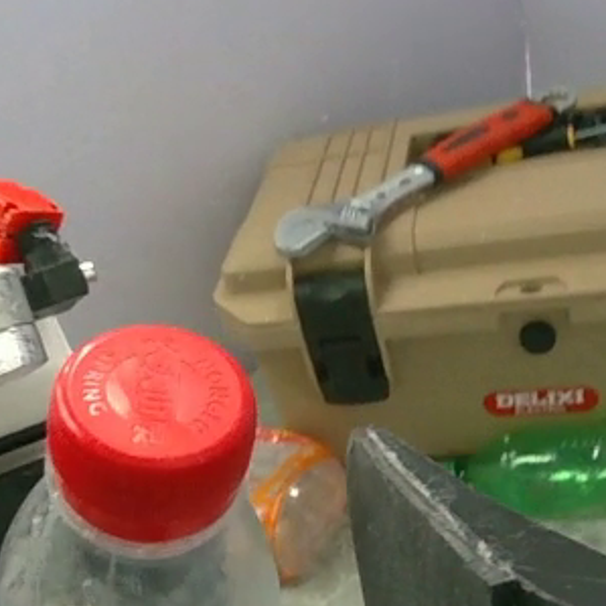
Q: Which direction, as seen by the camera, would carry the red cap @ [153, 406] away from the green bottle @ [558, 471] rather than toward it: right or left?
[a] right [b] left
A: b
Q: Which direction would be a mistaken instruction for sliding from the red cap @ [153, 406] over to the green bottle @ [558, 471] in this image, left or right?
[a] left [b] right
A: a
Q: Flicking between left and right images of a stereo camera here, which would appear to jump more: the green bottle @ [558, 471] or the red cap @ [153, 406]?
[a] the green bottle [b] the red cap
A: b
